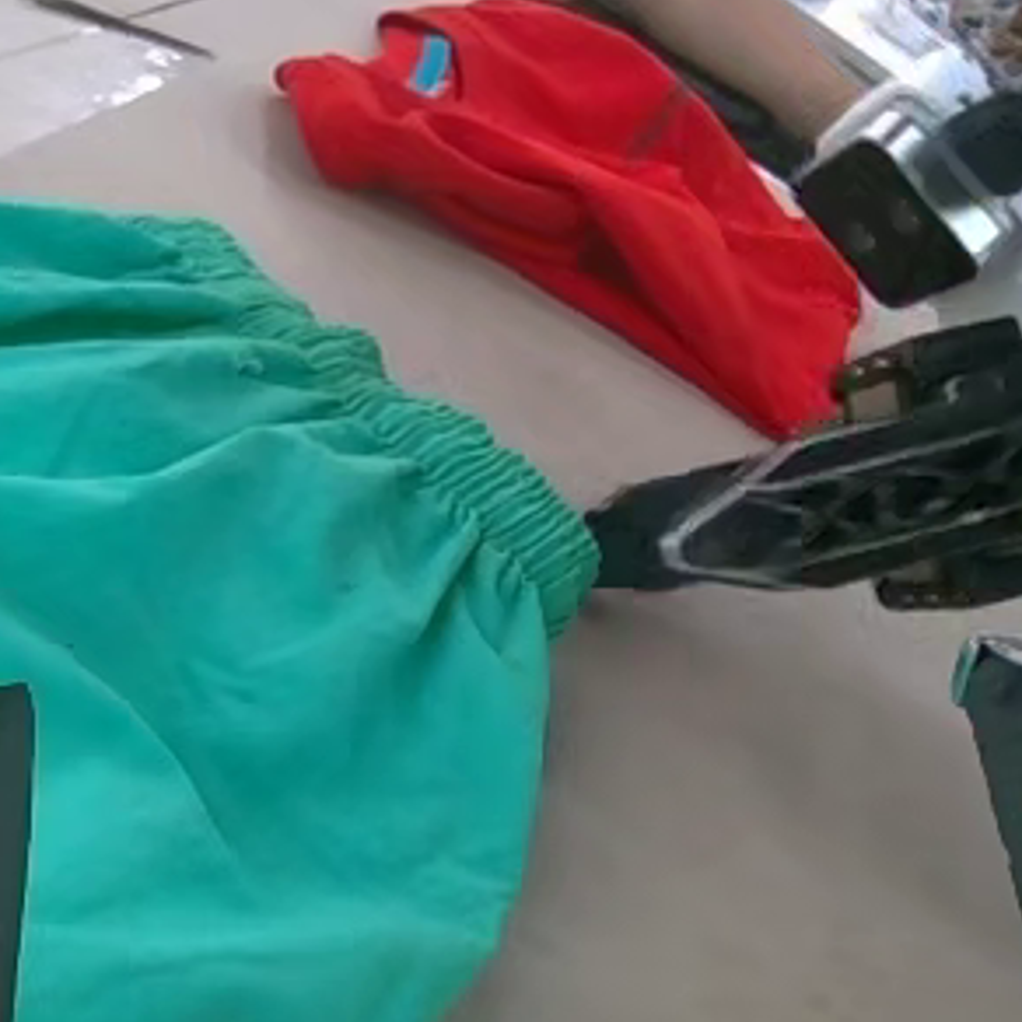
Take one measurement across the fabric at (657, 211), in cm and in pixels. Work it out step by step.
Real size: about 20.8 cm
Endpoints: (379, 50), (851, 324)
Size in pixels = sqrt((851 - 379)^2 + (324 - 50)^2) = 546 px
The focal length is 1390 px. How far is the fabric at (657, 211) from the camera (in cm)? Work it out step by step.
Distance from the camera = focal length * real size / size in pixels = 1390 * 20.8 / 546 = 53.0 cm
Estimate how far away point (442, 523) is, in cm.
27.8
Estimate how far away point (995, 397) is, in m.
0.278
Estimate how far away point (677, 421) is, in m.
0.439
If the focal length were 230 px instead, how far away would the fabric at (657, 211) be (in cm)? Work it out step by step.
Distance from the camera = focal length * real size / size in pixels = 230 * 20.8 / 546 = 8.8 cm
